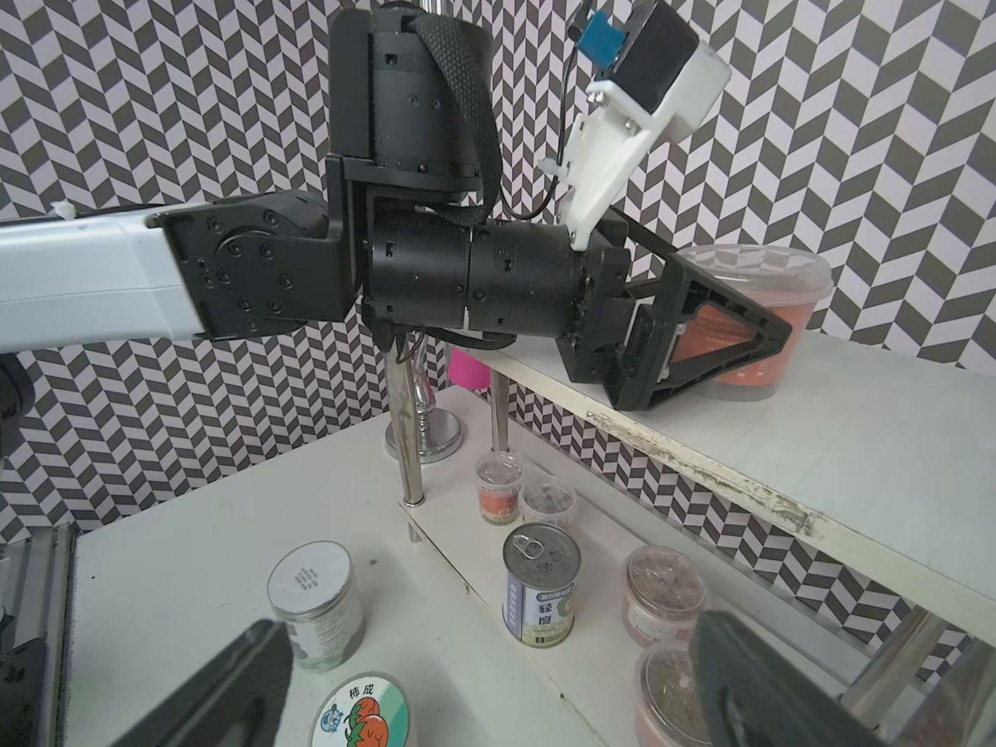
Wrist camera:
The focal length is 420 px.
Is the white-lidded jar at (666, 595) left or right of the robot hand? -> Right for the white-lidded jar at (666, 595).
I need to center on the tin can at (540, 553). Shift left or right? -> right
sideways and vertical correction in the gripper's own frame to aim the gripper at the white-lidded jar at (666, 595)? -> Move the gripper 18 cm right and 24 cm down.
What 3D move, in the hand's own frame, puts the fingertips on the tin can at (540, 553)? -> Using the gripper's own axes, the move from the fingertips to the tin can at (540, 553) is 7 cm right, 22 cm down and 23 cm forward.
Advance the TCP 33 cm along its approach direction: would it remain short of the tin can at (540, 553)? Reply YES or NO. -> NO
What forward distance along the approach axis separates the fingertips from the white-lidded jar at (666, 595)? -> 21 cm in the pointing direction.
